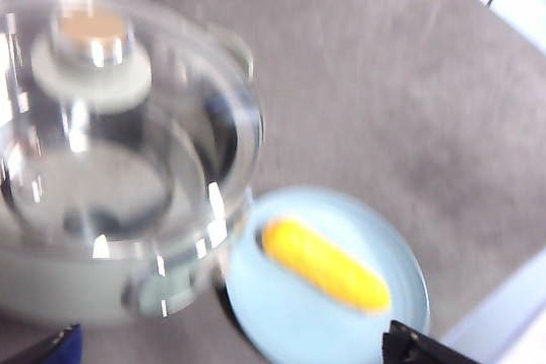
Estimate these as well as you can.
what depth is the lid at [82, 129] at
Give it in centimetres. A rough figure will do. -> About 40 cm.
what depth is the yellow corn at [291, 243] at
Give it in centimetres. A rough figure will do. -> About 42 cm.
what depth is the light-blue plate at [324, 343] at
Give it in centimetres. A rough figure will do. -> About 41 cm.
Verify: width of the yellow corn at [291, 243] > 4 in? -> no
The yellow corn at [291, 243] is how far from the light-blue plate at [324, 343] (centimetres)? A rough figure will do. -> Roughly 9 cm.
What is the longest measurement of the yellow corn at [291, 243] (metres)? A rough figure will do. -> Looks like 0.13 m.
